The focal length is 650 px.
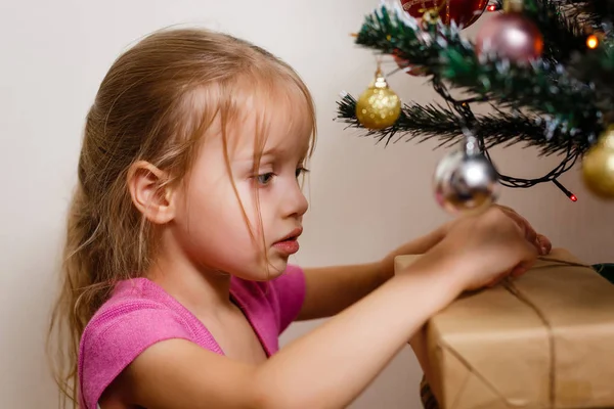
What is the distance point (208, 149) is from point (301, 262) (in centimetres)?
39

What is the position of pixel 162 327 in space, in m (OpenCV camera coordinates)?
(-0.14, 0.12, 0.62)

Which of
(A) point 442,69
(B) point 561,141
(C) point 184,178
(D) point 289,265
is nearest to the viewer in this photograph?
(A) point 442,69

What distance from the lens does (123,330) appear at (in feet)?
2.05

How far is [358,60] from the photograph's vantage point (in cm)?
94

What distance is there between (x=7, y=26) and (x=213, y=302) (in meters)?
0.52

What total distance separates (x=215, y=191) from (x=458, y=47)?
312 millimetres

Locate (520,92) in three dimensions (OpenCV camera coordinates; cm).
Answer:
(13, -7, 39)

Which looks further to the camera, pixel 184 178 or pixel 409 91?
pixel 409 91

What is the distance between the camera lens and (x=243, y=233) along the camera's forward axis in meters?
0.67

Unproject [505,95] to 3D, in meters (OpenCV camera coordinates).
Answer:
(0.12, -0.07, 0.40)

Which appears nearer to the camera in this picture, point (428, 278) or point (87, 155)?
point (428, 278)

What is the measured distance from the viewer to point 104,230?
0.76m

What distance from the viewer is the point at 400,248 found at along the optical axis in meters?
0.84

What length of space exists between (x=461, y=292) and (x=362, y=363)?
97 mm

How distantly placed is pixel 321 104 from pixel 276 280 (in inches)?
10.5

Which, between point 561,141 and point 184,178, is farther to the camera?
point 184,178

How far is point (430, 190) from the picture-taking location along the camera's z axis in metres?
0.98

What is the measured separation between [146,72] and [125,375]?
0.32 m

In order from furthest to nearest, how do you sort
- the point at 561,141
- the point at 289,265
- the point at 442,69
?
the point at 289,265, the point at 561,141, the point at 442,69

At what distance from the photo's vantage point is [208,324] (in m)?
0.74

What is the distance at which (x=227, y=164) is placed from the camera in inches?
26.2

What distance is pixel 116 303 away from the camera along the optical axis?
66cm
